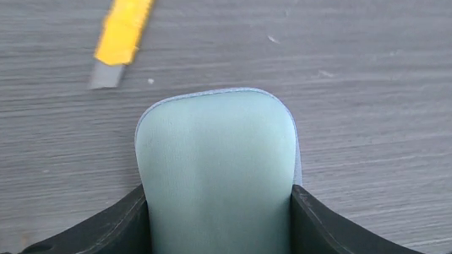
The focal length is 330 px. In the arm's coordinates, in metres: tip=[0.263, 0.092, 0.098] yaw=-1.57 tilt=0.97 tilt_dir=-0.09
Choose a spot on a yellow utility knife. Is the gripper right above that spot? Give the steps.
Yellow utility knife: at (125, 21)
Going straight down, the gripper lands at: (224, 192)
Gap right in the picture ≈ -0.060 m
Gap up in the picture ≈ 0.112 m
Picture right, in the arm's axes = (cos(yaw), sin(yaw)) = (cos(-1.57), sin(-1.57)) = (0.001, -1.000)
Picture up, in the arm's axes = (-sin(yaw), cos(yaw)) = (1.000, 0.001)
Move = gap right · picture right + gap up · picture up = -0.060 · (0.001, -1.000) + 0.112 · (1.000, 0.001) = (0.112, 0.060) m
New position = tip + move = (0.263, 0.092) + (0.112, 0.060) = (0.375, 0.152) m
Distance to move = √(0.112² + 0.060²) = 0.127 m
Lined up (within 0.02 m)? 0.127 ≥ 0.02, so no
